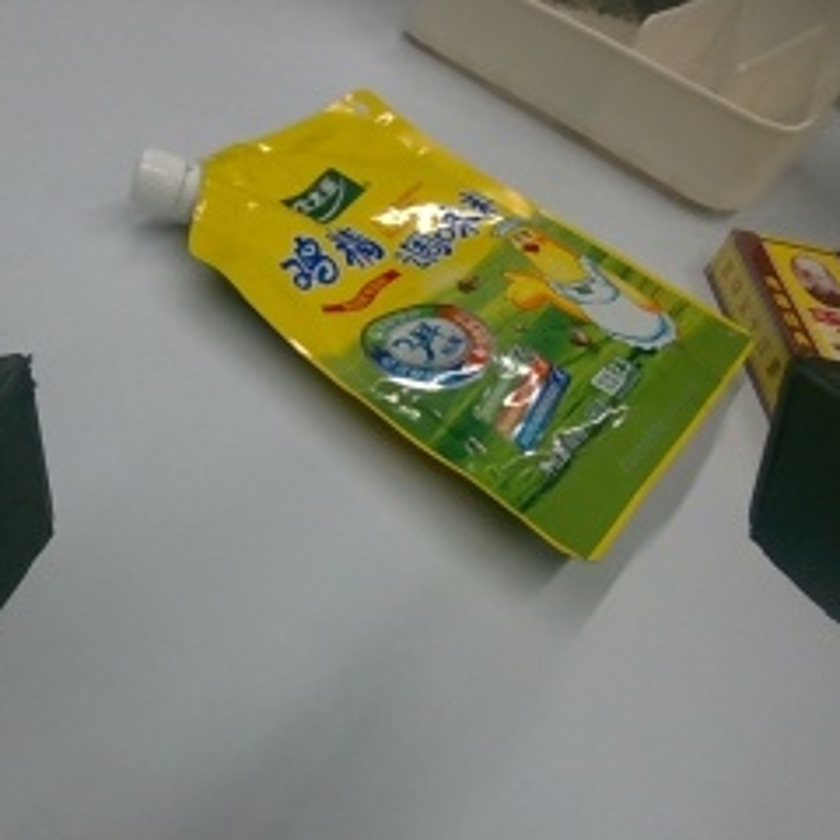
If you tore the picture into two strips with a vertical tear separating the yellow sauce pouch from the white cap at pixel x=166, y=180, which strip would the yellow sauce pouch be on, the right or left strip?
right
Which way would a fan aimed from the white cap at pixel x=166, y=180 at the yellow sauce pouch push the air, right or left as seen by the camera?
right
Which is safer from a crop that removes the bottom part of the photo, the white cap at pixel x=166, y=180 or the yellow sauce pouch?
the white cap
